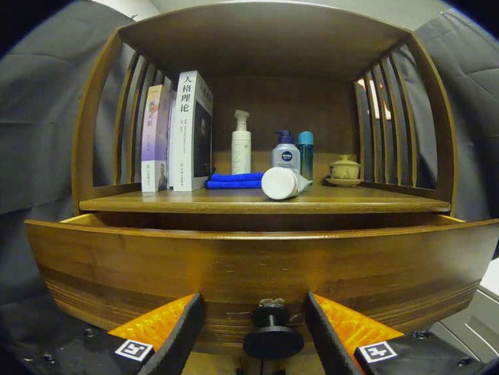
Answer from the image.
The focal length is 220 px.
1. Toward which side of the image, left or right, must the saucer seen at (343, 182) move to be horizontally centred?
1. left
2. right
1
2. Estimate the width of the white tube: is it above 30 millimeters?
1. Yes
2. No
1
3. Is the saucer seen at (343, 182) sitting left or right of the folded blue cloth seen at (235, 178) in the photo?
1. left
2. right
2
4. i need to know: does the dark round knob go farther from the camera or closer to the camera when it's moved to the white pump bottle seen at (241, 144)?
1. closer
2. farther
2
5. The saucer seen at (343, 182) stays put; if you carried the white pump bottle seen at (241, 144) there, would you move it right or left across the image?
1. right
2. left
1
